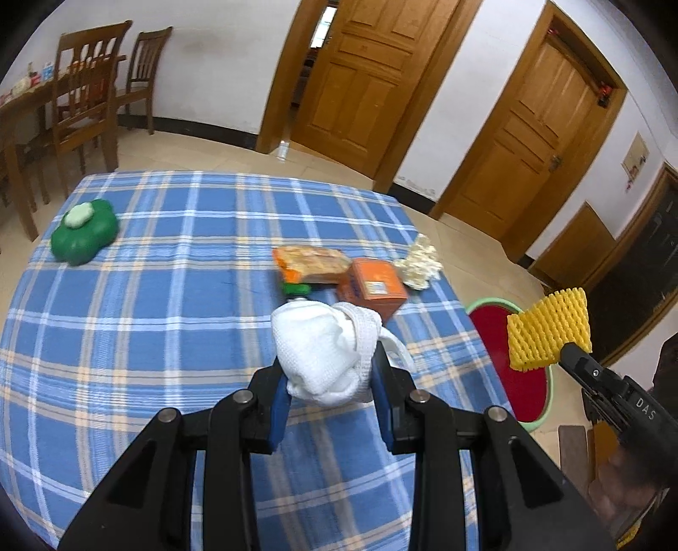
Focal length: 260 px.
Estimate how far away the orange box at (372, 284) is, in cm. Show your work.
Physical span ≈ 5.8 cm
Edges: (346, 271), (404, 301)
Apparent span = √((404 - 346)² + (301 - 271)²) = 65 px
Distance from the camera = focal length × physical span / apparent span = 260 × 5.8 / 65 = 23.2 cm
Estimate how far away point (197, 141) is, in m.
1.541
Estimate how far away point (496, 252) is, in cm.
190.8
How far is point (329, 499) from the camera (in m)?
0.137
